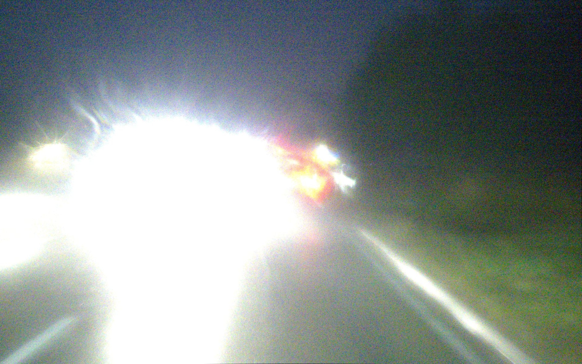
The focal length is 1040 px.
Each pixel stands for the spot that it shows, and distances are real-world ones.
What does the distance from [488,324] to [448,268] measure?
3113mm

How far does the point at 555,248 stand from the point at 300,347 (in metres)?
7.34

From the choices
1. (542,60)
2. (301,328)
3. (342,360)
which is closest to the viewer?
(342,360)

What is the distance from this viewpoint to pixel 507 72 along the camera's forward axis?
29.6 m

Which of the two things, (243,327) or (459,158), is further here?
(459,158)

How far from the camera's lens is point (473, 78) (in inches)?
1140

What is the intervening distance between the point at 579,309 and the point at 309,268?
675 centimetres

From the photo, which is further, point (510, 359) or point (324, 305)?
point (324, 305)

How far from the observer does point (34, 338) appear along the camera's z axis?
8587mm

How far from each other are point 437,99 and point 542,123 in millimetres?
3125

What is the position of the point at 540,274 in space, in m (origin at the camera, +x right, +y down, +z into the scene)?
(2.77, 1.05, 11.44)

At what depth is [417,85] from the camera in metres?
29.6

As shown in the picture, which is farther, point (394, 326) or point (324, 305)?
point (324, 305)

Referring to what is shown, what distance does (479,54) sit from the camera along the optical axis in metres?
29.1

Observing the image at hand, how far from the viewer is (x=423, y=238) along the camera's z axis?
15.9m

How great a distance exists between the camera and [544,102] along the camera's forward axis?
29.4 m

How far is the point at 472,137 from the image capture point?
29878 mm

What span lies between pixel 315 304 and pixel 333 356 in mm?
2973

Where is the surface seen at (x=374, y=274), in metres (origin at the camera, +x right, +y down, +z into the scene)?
(1.14, 1.27, 13.77)

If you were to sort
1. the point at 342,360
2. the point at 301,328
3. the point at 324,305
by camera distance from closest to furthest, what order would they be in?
the point at 342,360 → the point at 301,328 → the point at 324,305

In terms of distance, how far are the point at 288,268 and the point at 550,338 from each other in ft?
21.6

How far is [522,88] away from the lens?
2890 cm

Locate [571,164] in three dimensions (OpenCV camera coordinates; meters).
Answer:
(6.94, -0.33, 25.50)
